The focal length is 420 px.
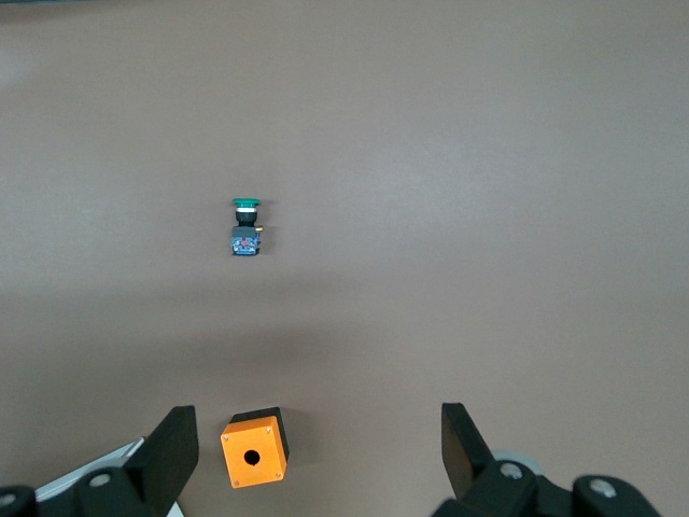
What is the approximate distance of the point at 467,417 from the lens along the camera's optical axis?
13.6 cm

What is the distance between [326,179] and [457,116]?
0.20 meters

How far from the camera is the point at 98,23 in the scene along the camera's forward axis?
57.6 cm

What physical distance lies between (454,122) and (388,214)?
15.8 centimetres

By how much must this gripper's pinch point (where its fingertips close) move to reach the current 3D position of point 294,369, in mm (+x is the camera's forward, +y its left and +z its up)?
(448, 67, -101)

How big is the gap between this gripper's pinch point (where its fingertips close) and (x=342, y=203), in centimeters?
44.9

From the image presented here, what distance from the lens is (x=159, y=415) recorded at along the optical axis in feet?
2.04

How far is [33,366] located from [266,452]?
0.38 meters

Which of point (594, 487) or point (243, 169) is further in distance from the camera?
point (243, 169)

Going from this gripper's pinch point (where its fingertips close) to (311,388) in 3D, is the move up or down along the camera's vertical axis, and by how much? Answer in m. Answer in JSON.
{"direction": "down", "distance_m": 0.129}

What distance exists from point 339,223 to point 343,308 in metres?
0.12

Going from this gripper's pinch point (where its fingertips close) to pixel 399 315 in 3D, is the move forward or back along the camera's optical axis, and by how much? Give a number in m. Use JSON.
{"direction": "forward", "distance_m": 0.438}

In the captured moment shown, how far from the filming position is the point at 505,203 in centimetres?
58.5

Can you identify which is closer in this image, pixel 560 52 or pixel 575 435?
pixel 560 52

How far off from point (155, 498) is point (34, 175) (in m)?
0.65

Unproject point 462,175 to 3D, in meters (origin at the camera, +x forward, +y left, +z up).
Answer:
(0.583, -0.161, 0.119)

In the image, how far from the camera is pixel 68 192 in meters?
0.60

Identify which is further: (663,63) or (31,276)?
(31,276)

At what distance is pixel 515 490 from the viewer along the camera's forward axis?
0.10 metres

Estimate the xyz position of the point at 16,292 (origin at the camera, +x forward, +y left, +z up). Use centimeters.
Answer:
(60.9, 48.8, -4.8)

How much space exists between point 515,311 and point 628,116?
311 mm

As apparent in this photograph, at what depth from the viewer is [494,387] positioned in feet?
1.99

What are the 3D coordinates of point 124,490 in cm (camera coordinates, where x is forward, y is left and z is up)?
(9.9, 5.4, -5.6)

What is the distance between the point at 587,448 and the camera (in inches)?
24.12

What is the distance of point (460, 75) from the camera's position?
0.57 metres

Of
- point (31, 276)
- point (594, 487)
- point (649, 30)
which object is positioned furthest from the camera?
point (31, 276)

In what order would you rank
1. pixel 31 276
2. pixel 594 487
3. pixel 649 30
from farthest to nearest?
pixel 31 276 > pixel 649 30 > pixel 594 487
